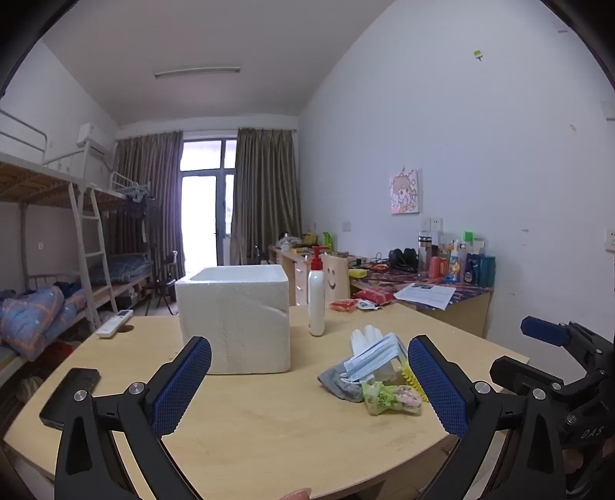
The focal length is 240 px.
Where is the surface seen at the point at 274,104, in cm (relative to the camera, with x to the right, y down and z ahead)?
(-58.7, -272.1, 324.9)

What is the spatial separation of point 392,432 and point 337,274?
3.285 feet

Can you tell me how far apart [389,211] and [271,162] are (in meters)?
2.689

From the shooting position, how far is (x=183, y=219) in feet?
11.462

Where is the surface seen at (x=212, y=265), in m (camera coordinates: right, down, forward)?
(-1.636, -0.044, 3.769)

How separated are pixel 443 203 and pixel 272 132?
3435 mm

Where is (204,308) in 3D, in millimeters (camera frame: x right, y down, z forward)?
(-159, 62, 330)

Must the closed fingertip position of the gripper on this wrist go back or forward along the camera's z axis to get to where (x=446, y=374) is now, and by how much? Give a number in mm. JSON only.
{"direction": "back", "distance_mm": 56}

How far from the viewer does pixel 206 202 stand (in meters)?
3.593

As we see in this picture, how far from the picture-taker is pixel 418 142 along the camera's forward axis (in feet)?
4.262

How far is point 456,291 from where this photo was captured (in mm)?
837

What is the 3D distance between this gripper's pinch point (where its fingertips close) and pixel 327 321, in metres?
0.501

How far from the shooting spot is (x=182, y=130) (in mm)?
3134

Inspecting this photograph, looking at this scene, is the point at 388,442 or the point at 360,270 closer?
the point at 388,442

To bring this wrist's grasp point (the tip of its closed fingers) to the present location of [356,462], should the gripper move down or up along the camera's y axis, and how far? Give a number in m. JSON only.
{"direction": "down", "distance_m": 0.173}

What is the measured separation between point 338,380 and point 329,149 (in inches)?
110.81

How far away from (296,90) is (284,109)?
0.625 m

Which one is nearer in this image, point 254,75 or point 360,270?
point 360,270

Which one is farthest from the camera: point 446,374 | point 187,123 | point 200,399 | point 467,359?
point 187,123

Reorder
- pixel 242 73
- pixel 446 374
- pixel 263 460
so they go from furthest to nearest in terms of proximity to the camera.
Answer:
pixel 242 73 → pixel 263 460 → pixel 446 374

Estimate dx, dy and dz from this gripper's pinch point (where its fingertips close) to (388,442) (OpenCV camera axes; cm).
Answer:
(9.2, 16.9, 7.9)

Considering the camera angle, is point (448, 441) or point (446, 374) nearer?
point (446, 374)

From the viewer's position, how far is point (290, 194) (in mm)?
3833

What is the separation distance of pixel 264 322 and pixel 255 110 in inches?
166.54

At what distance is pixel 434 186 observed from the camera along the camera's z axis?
49.09 inches

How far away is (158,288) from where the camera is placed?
8.557 feet

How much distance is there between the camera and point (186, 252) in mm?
3583
